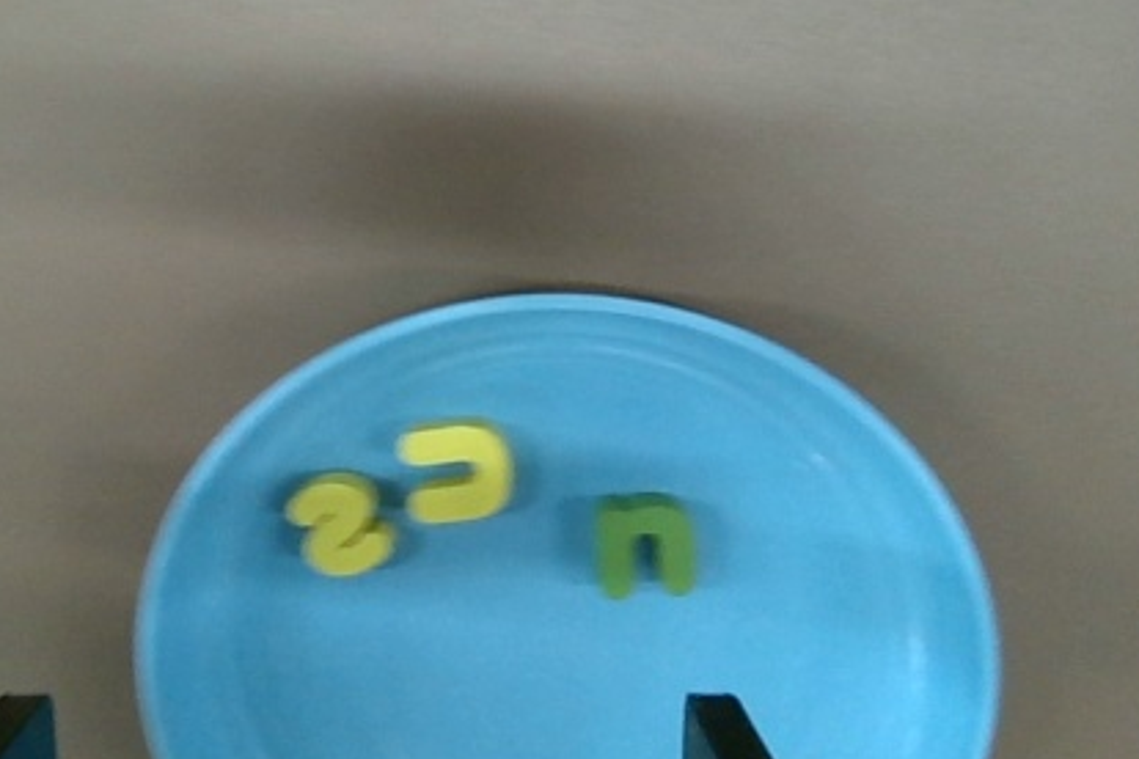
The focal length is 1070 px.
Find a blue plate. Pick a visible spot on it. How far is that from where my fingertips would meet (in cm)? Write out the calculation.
Where the fingertips would meet: pixel (373, 717), depth ≈ 16.4 cm
Blue plate: pixel (422, 754), depth ≈ 27.2 cm
Forward = object depth - fingertip depth = 27.2 - 16.4 = 10.8 cm
Right of the fingertips ≈ 0.6 cm
Down from the fingertips ≈ 5.1 cm
Straight-line distance = sqrt(forward^2 + right^2 + down^2) = sqrt(10.8^2 + 0.6^2 + 5.1^2) = 12.0 cm
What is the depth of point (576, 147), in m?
0.236
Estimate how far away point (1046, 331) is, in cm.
23.8
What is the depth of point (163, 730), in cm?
25.5
